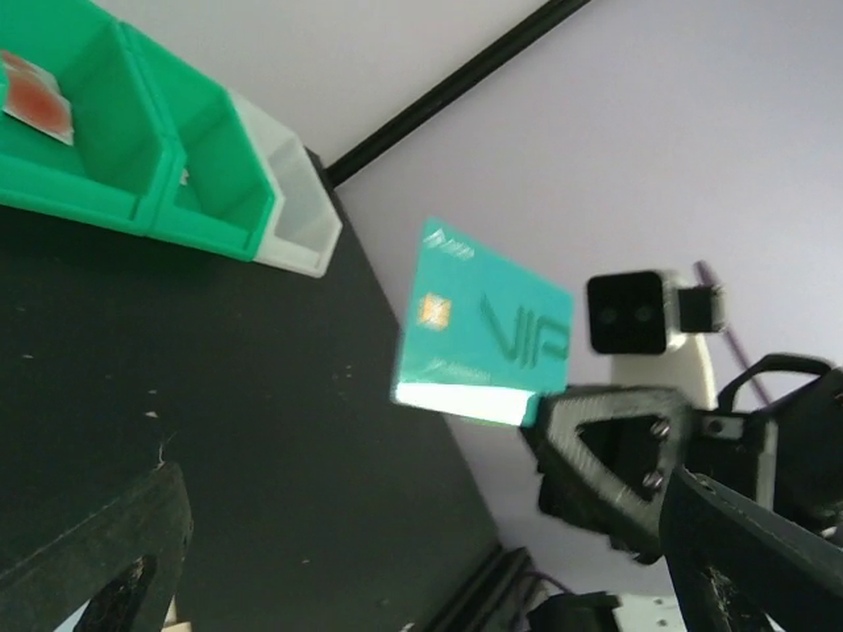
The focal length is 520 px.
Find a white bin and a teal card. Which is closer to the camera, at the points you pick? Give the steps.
White bin: at (303, 231), depth ≈ 61.2 cm
Teal card: at (488, 325), depth ≈ 16.5 cm
Compare the depths: 16.5 < 61.2
Closer: teal card
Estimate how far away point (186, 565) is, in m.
0.308
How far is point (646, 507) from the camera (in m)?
0.198
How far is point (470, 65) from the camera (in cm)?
87.8
